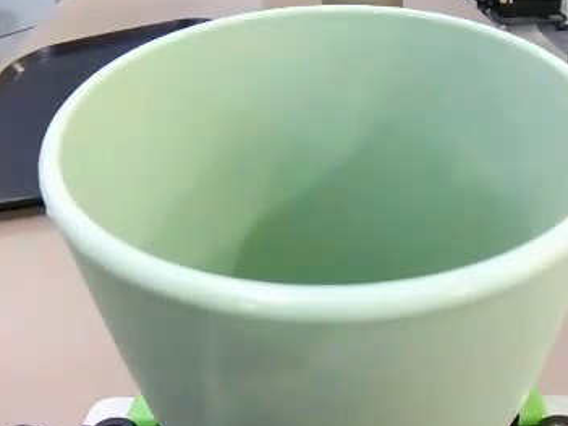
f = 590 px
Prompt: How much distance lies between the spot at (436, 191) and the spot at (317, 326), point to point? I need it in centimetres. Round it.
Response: roughly 7 centimetres

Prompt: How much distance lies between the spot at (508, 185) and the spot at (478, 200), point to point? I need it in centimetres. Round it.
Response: roughly 1 centimetre

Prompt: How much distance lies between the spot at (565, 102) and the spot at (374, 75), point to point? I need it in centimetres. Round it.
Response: roughly 4 centimetres

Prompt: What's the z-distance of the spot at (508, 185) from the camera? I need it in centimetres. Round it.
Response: 10 centimetres or so.

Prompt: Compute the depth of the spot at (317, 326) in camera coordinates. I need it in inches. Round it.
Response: 2 inches, roughly.

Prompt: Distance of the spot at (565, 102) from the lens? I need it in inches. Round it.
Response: The depth is 3 inches.

